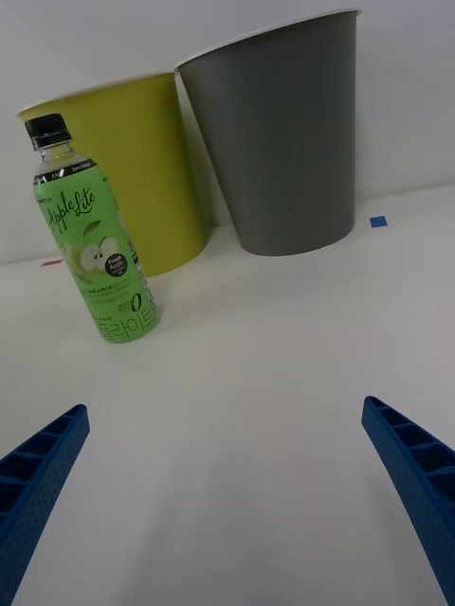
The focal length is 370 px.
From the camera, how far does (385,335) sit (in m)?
0.284

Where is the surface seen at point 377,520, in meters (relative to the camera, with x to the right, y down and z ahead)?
(0.071, 0.101, 0.172)

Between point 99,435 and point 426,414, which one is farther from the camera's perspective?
point 99,435

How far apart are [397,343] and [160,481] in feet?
0.624

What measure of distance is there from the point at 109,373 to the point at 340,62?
1.229 feet

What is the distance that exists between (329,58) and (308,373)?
0.304 metres

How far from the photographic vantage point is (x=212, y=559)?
0.174 m

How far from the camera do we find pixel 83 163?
0.301 metres

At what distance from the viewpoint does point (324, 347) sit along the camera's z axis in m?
0.291

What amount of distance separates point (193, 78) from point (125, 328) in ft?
0.882

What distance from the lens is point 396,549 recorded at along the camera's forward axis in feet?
0.524

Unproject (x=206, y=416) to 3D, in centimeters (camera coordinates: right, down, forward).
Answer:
(-1.4, 7.8, 25.7)

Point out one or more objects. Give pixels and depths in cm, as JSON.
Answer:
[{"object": "green bottle", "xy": [95, 251], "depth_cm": 31.9}, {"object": "light green bin", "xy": [142, 166], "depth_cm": 44.1}, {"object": "gray bin", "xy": [285, 133], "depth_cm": 38.5}]

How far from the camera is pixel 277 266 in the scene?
1.449 feet

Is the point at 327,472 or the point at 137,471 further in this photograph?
the point at 137,471

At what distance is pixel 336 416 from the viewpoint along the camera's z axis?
0.230m

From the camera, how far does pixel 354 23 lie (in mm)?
365

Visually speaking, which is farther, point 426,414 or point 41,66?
point 41,66
